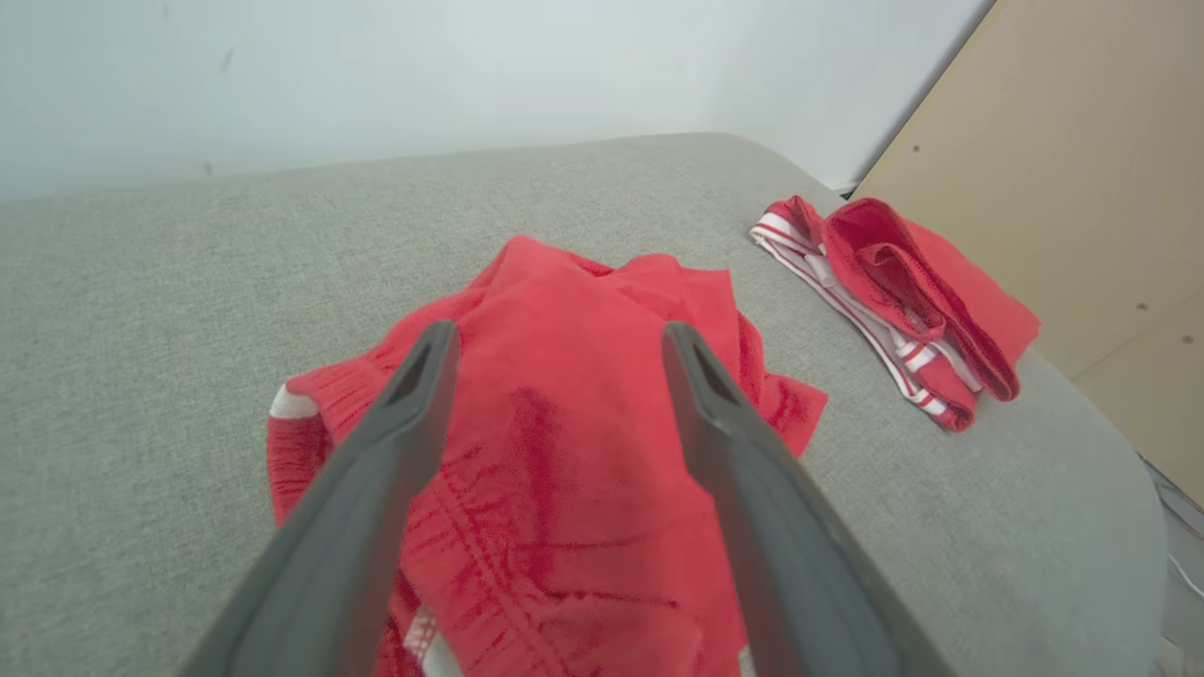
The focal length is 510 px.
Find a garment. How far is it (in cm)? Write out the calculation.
Position in the image: (947, 328)
Endpoints: (784, 201), (1016, 394)
Apparent span = √((1016 - 784)² + (394 - 201)²) = 302 px
True span ≈ 18.2 cm
Distance from the camera = focal length · true span / apparent span = 510 · 18.2 / 302 = 30.7 cm
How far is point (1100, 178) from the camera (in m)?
0.80
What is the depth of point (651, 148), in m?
0.46
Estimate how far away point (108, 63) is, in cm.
33.5
